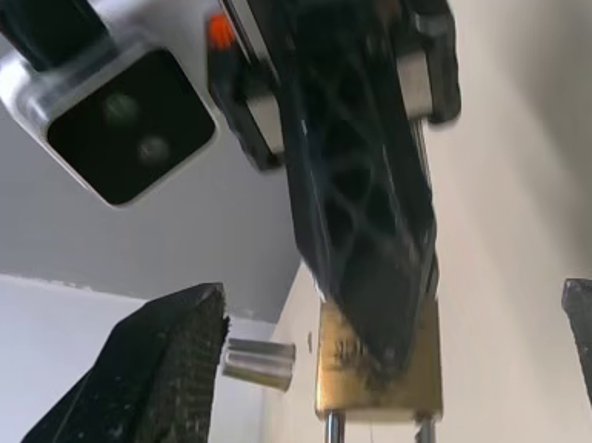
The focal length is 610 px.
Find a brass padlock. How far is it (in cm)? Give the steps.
Location: (348, 393)
Endpoints: (327, 430), (433, 428)
Size in pixels = sqrt((433 - 327)^2 + (430 - 428)^2) = 106 px
Real size ≈ 2.1 cm
Depth = focal length * real size / size in pixels = 610 * 2.1 / 106 = 12.1 cm
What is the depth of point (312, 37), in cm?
13.3
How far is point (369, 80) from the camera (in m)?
0.13
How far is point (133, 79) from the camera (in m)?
0.15
